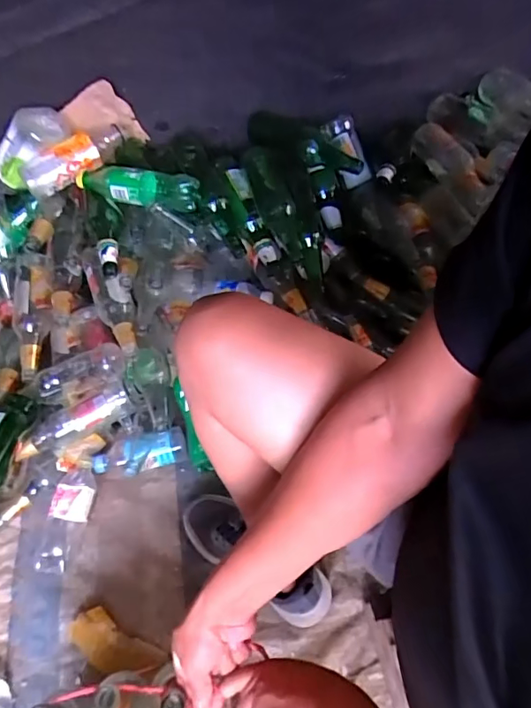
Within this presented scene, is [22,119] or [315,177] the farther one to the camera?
[315,177]

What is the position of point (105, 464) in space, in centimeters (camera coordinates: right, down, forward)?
(-29.9, 20.6, 93.3)

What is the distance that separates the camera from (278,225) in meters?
0.899

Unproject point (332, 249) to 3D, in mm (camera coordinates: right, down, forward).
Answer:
(133, -207, 988)

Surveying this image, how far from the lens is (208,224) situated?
93.1 centimetres

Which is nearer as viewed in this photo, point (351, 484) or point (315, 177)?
point (351, 484)

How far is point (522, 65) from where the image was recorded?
1035 mm

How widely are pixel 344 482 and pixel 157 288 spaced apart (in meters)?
0.606

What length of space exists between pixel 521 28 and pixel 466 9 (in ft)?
0.489

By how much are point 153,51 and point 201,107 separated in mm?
177

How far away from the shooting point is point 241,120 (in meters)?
1.043

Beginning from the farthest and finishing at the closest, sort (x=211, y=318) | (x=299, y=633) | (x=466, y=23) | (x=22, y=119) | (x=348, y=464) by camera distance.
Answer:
(x=466, y=23)
(x=22, y=119)
(x=299, y=633)
(x=211, y=318)
(x=348, y=464)

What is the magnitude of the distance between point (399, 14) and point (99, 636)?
1.155 m

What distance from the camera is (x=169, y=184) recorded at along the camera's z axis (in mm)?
854

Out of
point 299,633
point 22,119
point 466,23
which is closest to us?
point 299,633

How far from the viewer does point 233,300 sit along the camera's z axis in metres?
0.495

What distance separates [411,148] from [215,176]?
421 mm

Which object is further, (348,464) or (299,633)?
(299,633)

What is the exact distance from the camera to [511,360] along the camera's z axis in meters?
0.255

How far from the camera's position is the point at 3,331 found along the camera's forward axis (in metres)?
1.007

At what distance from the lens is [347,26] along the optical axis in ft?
2.796

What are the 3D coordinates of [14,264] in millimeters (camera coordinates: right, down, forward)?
(-502, -178, 995)

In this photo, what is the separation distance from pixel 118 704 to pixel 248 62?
38.47 inches
